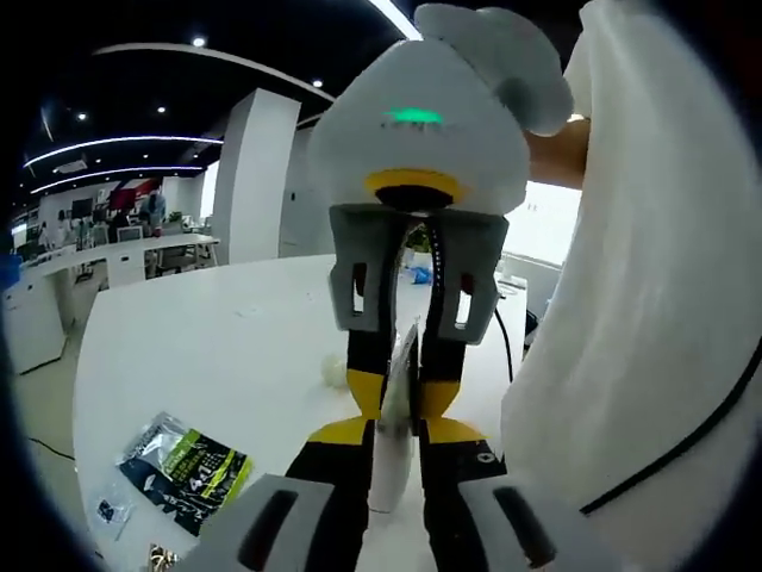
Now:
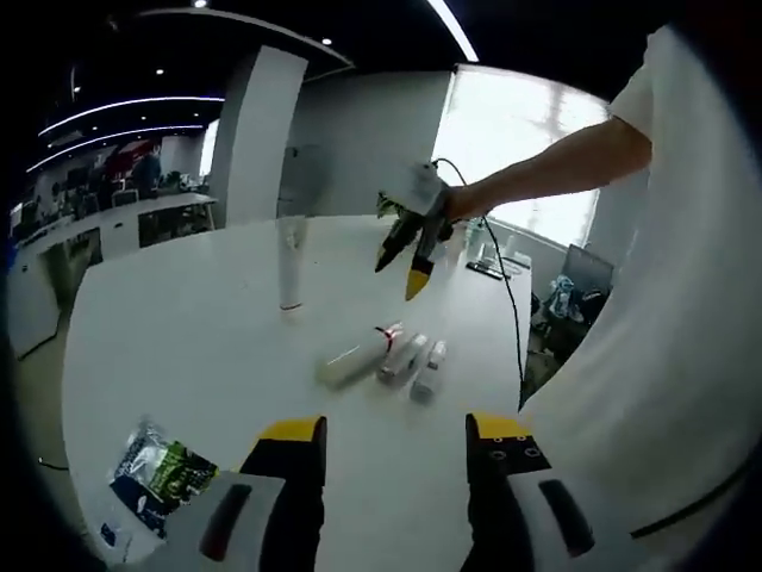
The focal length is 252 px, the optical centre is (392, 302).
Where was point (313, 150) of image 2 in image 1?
[310, 194]
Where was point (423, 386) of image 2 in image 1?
hidden
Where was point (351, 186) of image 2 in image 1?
hidden
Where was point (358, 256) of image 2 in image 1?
hidden
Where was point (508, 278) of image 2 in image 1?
[504, 298]
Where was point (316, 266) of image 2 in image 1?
[319, 295]
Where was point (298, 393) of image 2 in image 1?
[306, 394]
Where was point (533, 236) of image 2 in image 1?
[530, 260]
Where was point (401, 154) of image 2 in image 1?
hidden
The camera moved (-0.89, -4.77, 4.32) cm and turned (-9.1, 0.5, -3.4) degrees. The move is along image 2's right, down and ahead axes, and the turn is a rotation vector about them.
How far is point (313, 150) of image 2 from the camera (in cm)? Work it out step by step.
In image 1: (310, 194)
Lens distortion: too large to triangulate
Depth: about 284.0 cm
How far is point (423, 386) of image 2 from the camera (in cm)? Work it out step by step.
In image 1: hidden, so can't triangulate
Depth: about 31.6 cm
